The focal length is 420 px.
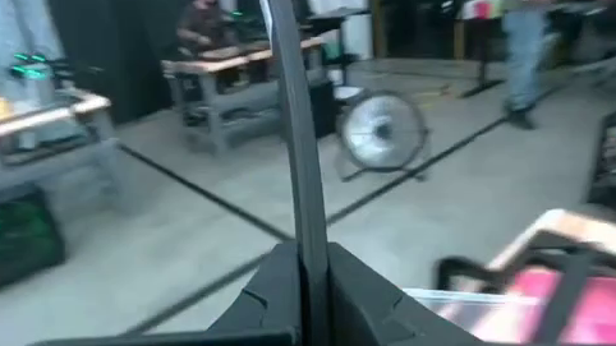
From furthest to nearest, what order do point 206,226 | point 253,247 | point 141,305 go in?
point 206,226, point 253,247, point 141,305

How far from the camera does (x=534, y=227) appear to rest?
754 millimetres

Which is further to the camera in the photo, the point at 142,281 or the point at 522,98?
the point at 522,98

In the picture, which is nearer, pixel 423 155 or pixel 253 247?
pixel 253 247

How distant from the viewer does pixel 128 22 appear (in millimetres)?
4207

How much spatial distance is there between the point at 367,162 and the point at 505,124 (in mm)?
1462

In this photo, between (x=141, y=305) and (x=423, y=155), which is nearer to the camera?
(x=141, y=305)

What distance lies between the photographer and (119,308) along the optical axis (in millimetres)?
1982

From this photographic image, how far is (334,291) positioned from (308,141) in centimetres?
3.5

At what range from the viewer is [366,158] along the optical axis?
2929mm

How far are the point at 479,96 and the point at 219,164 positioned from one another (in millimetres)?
2718

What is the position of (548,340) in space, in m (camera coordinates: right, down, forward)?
(0.205, 0.143, 0.357)

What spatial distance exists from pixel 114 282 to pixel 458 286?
2.048m

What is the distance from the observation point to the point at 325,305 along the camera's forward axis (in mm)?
87

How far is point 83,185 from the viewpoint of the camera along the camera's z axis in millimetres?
3346

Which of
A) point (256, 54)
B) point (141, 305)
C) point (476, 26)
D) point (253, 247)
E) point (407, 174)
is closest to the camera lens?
point (141, 305)

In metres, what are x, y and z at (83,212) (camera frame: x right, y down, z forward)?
(-1.680, 0.296, 2.977)

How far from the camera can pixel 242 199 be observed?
2.913m

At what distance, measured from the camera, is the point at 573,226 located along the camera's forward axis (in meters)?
0.755

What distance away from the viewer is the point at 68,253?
8.228 ft

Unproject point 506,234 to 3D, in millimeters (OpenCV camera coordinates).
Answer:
(1036, 323, 2210)

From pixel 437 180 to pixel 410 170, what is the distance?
24.7cm

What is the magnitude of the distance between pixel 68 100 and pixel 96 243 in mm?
919
